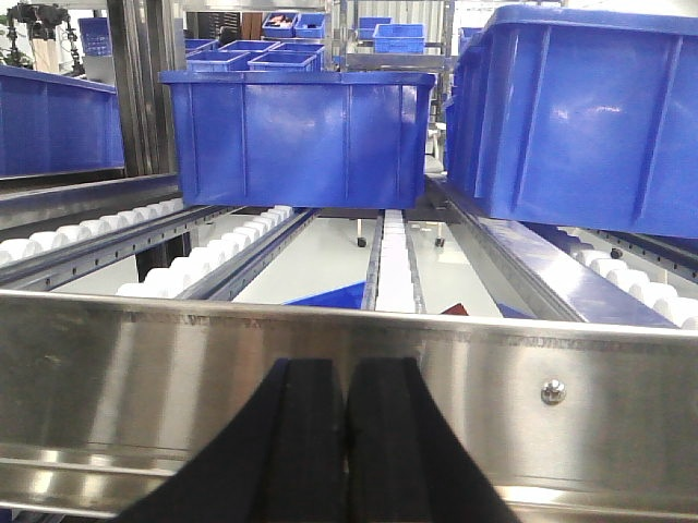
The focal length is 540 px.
**Estimate the distance between the camera and the surface at column 591, row 396. Round it.**
About 0.20 metres

**Which is nearer in depth, the surface at column 399, row 106 or the surface at column 676, row 194?**
The surface at column 676, row 194

**Can you tell me which is farther away, the surface at column 45, row 282 or the surface at column 286, row 319?**
The surface at column 45, row 282

**whats closer to the camera the surface at column 486, row 418 or the surface at column 146, row 128**
The surface at column 486, row 418

